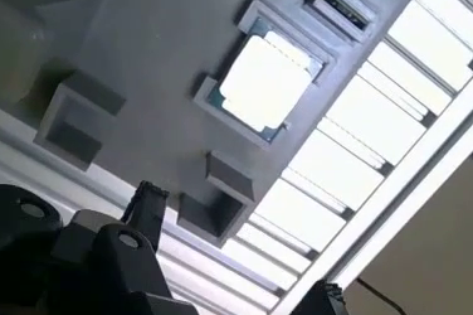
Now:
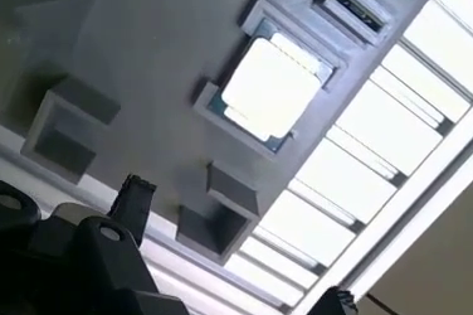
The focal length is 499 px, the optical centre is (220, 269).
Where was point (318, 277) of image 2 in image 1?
[311, 262]
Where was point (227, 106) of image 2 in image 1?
[224, 99]
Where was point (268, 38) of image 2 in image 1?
[262, 36]
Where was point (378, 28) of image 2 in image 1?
[363, 26]
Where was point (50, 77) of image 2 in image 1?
[60, 71]
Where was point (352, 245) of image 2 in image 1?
[343, 231]
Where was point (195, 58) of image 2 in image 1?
[195, 54]
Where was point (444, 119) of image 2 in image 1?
[428, 111]
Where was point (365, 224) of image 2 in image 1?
[354, 212]
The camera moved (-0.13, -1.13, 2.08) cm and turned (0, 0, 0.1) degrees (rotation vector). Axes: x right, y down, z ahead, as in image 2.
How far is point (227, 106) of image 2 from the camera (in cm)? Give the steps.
In image 1: (224, 99)
Lens distortion: small
Corrected for the turn = (224, 99) rotated by (0, 0, -0.1) degrees = (224, 99)
Disparity in y = 99 - 106 = -7 px, too small to triangulate
Estimated depth ≈ 26.9 cm
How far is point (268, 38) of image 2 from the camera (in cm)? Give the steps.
In image 1: (262, 36)
Lens distortion: small
Corrected for the turn = (262, 36) rotated by (0, 0, -0.1) degrees = (262, 36)
Disparity in x = 262 - 268 = -6 px, too small to triangulate
Estimated depth ≈ 25.3 cm
